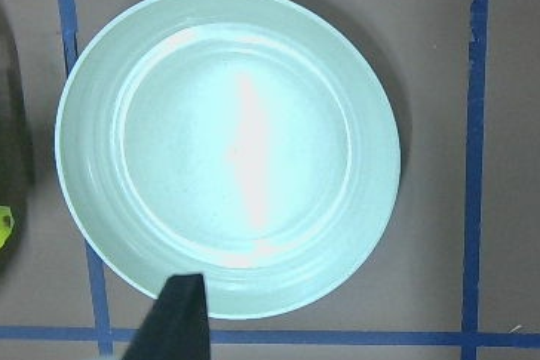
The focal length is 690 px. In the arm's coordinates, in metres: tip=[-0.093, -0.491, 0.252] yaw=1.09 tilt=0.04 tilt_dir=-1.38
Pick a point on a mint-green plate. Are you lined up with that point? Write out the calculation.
Mint-green plate: pixel (229, 140)
Going straight down, the gripper lands at: (406, 86)
Gap right in the image ≈ -0.105 m
Gap up in the image ≈ -0.031 m
Image right, in the arm's axes = (cos(yaw), sin(yaw)) = (cos(1.09), sin(1.09)) = (0.462, 0.887)
Image up, in the arm's axes = (-sin(yaw), cos(yaw)) = (-0.887, 0.462)
Move = gap right × image right + gap up × image up = -0.105 × (0.462, 0.887) + (-0.031) × (-0.887, 0.462) = (-0.021, -0.107) m
Target = tip + move = (-0.093, -0.491) + (-0.021, -0.107) = (-0.114, -0.598) m
Length of the move = √((-0.021)² + (-0.107)²) = 0.109 m
Lined up (within 0.02 m)? 0.109 ≥ 0.02, so no
